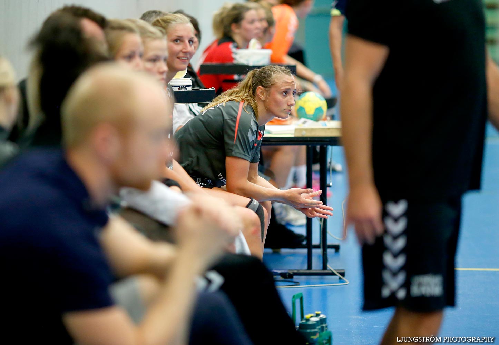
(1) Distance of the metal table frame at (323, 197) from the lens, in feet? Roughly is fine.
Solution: approximately 15 ft
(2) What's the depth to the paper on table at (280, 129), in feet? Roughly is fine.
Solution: approximately 16 ft
